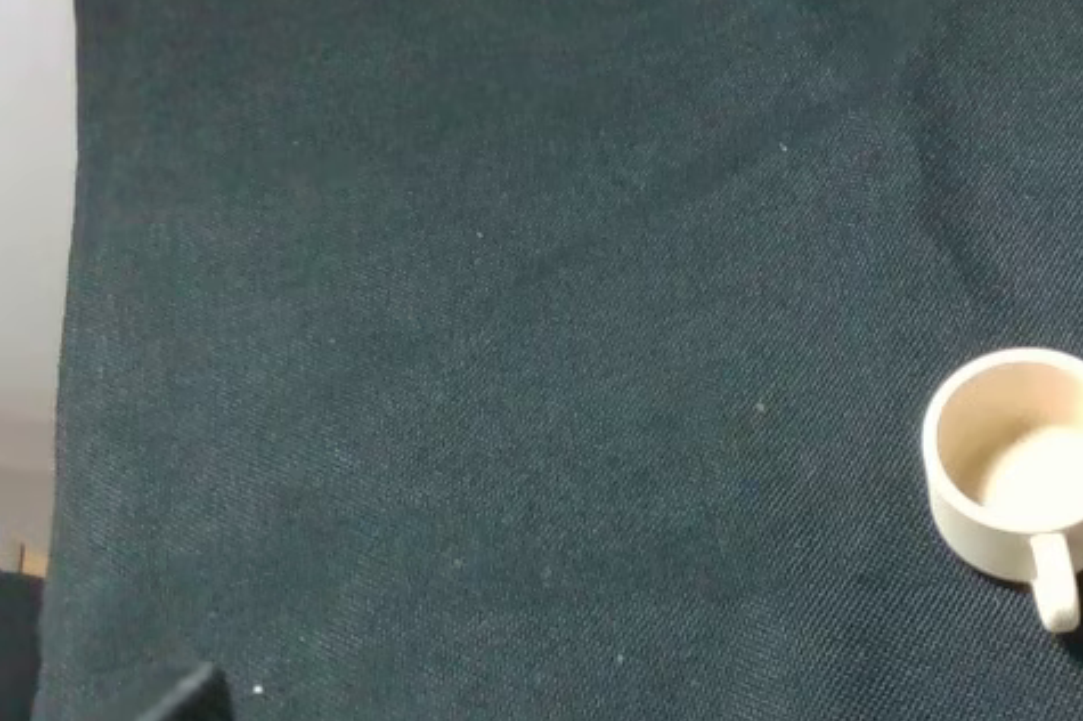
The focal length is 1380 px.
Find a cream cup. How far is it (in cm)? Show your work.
Pixel: (1029, 439)
Edge pixels: (978, 569), (1076, 358)
Apparent span = sqrt((1076 - 978)**2 + (569 - 358)**2) = 233 px
Real span ~ 6.3 cm
Distance from the camera = focal length * real span / apparent span = 1380 * 6.3 / 233 = 37.3 cm
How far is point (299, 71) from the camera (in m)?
0.55
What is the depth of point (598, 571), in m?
0.41
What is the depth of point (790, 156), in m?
0.48
